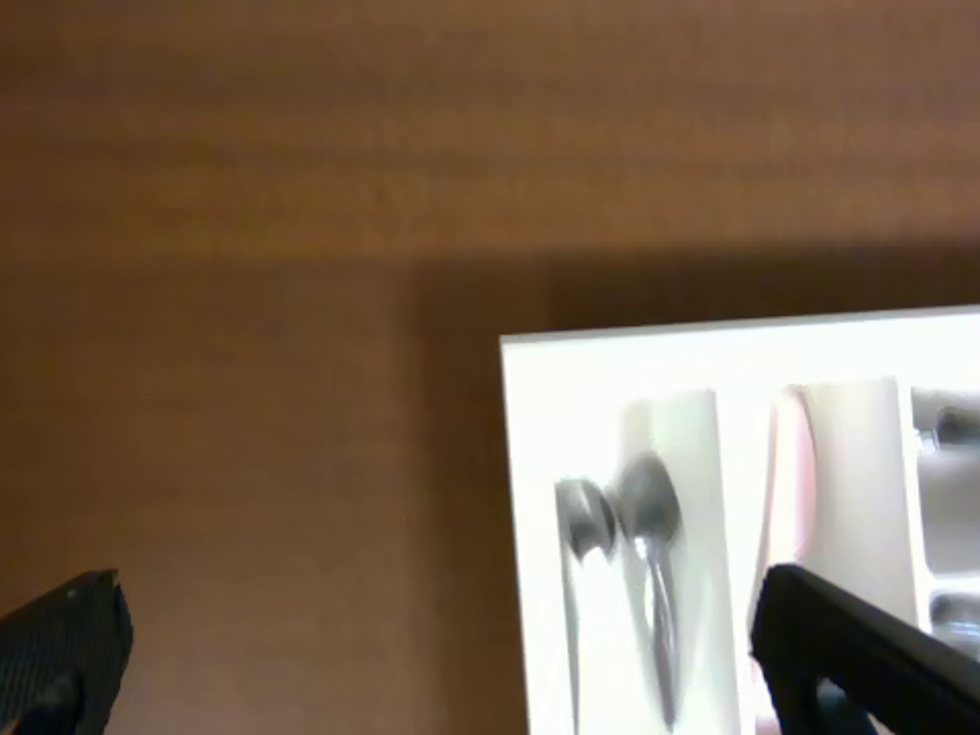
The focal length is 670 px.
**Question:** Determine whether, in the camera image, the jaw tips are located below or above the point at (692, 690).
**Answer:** The jaw tips appear above the point at (692, 690) in the camera image.

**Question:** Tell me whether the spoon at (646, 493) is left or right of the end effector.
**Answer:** Going by the photo, right.

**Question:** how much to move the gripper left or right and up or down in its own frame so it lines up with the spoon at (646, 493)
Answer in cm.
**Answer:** It's 9.8 centimeters to the right and 12.6 centimeters down.

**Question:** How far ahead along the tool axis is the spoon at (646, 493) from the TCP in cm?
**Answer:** About 19.6 centimeters.

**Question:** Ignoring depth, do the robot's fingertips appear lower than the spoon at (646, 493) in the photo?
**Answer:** Yes.

